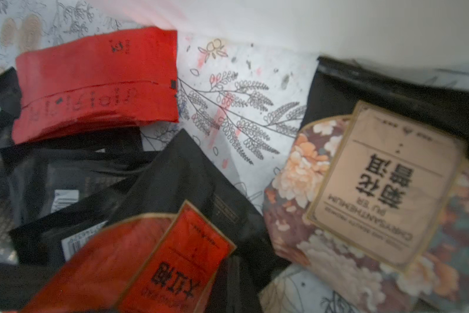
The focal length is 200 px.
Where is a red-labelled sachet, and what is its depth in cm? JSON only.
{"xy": [101, 81], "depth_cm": 10.5}
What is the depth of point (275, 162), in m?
0.095
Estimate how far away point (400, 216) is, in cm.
7.0
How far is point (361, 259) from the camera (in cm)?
7.4
